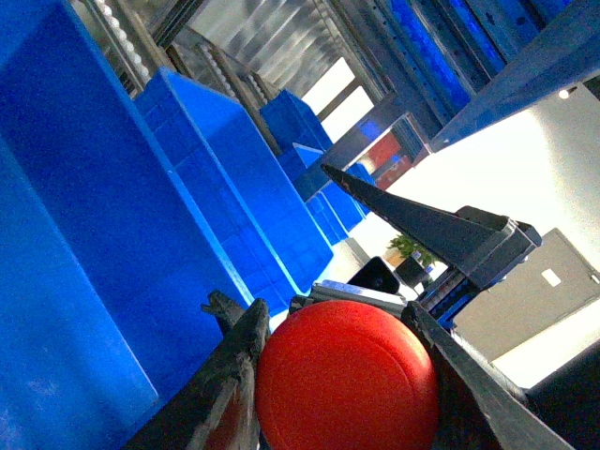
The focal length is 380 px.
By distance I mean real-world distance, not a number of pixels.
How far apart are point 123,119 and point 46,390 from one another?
25.2cm

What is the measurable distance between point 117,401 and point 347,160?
0.662 meters

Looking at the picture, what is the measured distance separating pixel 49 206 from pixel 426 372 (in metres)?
0.439

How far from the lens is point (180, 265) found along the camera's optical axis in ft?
1.214

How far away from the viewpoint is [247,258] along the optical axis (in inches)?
19.92

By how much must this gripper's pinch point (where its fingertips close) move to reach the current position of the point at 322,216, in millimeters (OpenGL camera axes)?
(50, 58, -846)

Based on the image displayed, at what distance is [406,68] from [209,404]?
763 millimetres

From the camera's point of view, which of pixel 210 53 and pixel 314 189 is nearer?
pixel 314 189

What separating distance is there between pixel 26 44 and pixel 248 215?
0.295 metres

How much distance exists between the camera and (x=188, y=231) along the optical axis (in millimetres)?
362

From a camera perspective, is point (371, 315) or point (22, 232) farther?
point (22, 232)

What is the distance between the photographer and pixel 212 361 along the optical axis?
7.2 centimetres

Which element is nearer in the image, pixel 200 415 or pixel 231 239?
pixel 200 415

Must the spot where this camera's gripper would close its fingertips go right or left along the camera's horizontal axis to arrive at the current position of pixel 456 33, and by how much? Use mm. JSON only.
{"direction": "right", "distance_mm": 156}

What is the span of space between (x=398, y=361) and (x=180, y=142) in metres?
0.489

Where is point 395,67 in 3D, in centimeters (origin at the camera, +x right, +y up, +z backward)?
(19.5, 33.0, -75.2)

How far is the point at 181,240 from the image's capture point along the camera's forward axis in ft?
1.199

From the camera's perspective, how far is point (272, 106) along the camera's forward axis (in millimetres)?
1456

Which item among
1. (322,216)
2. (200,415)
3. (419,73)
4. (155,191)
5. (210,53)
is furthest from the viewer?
(210,53)

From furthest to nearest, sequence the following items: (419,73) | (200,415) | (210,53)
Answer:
(210,53) → (419,73) → (200,415)

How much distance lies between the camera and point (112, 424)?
1.124 feet

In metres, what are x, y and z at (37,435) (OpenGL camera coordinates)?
(-0.205, -0.161, -0.292)

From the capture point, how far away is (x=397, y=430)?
73 millimetres

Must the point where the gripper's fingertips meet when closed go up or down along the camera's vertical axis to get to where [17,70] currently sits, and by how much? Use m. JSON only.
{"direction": "up", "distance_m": 0.186}

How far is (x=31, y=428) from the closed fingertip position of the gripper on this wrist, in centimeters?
31.9

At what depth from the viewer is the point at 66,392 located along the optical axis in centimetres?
32.4

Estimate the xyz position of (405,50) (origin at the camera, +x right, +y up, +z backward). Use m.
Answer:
(0.199, 0.336, -0.691)
